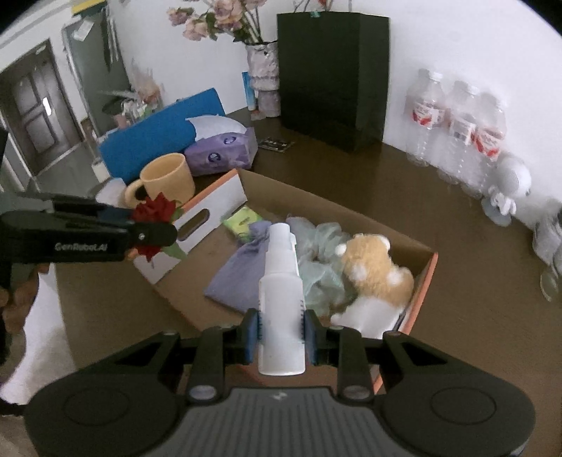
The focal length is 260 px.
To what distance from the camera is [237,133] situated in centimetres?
49.3

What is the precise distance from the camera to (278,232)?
0.164m

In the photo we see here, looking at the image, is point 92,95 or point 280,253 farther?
point 92,95

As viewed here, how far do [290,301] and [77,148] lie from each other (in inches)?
190.16

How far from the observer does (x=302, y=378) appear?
27.2 cm

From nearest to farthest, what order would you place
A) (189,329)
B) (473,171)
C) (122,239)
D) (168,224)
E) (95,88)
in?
1. (122,239)
2. (168,224)
3. (189,329)
4. (473,171)
5. (95,88)

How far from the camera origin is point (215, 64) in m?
0.880

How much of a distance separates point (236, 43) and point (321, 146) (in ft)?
1.934

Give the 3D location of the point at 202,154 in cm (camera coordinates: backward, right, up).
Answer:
(-49.7, -16.4, 20.6)

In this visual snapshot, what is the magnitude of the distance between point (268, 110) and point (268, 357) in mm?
758

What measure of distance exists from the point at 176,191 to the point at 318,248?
29.7cm

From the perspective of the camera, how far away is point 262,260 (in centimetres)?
34.3

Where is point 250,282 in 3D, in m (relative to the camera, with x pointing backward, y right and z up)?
(-0.333, -0.040, -0.036)

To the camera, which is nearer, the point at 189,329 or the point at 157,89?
the point at 189,329

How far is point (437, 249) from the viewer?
1.217ft

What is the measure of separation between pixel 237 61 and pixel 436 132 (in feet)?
2.497

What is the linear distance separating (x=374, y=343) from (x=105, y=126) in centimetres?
316.6

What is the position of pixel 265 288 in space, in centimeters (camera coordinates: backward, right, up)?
(-14.6, -0.9, -1.9)

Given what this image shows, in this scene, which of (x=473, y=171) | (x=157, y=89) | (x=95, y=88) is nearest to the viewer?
(x=473, y=171)

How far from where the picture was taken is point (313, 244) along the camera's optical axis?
33.4 centimetres

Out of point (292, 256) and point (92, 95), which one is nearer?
point (292, 256)

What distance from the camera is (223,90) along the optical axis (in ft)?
3.126

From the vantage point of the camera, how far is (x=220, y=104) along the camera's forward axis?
21.10 inches
